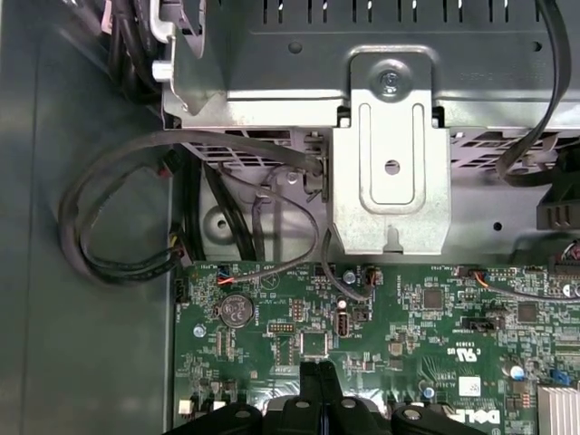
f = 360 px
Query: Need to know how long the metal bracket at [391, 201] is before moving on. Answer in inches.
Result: 3.2 in.
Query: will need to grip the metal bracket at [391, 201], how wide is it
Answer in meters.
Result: 0.048 m.
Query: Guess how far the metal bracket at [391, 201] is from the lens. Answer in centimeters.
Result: 14.6 cm.
